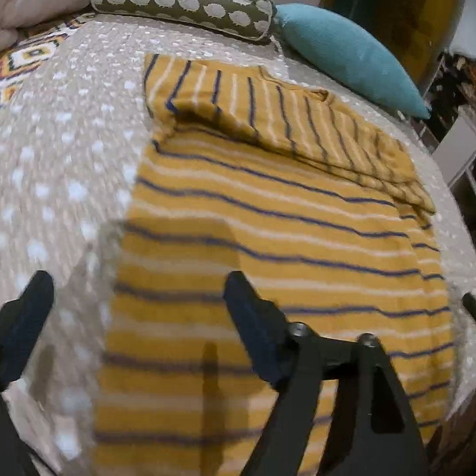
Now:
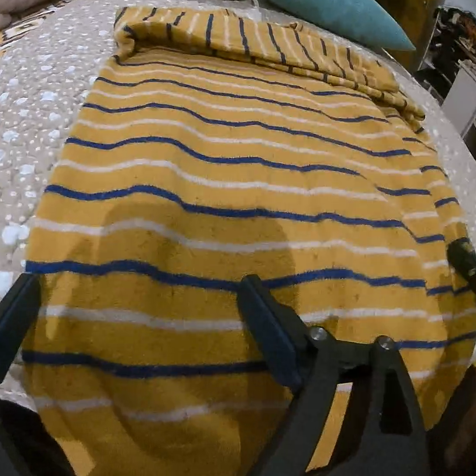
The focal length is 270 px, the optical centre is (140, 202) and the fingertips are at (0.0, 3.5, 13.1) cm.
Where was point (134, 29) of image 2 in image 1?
[179, 109]
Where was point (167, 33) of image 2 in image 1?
[214, 117]
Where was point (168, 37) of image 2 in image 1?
[214, 121]
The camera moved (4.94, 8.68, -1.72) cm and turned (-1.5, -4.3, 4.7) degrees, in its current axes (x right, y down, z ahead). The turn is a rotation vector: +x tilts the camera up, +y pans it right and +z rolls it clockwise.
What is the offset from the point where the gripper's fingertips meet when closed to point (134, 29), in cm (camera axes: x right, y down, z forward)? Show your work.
Match in image 1: (179, 109)
Lens distortion: too large to triangulate
Depth by eye: about 25.5 cm
Right of the camera: about -0.6 cm
Down from the camera: about -19.2 cm
Offset = (right, down, depth) - fingertips = (-0.6, -19.2, 25.5) - (0.0, 3.5, 13.1) = (-0.6, -22.7, 12.4) cm
If I closed now, would that point be between the fingertips? no
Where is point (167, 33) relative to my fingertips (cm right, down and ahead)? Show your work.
Match in image 1: (214, 117)
Lens distortion: too large to triangulate
Depth by eye: about 25.3 cm
Right of the camera: about 3.0 cm
Down from the camera: about -18.5 cm
Offset = (right, down, depth) - fingertips = (3.0, -18.5, 25.3) - (0.0, 3.5, 13.1) = (3.0, -22.0, 12.2) cm
If I closed now, would that point be between the fingertips? no
